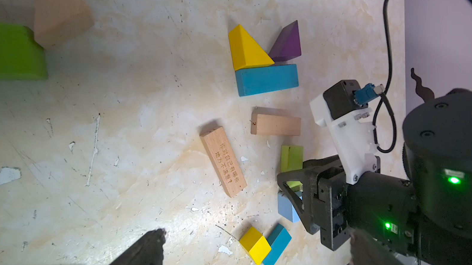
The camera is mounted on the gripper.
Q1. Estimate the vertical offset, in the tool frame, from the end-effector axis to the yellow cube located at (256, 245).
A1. 136 millimetres down.

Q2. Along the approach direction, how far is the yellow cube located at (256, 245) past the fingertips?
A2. 92 millimetres.

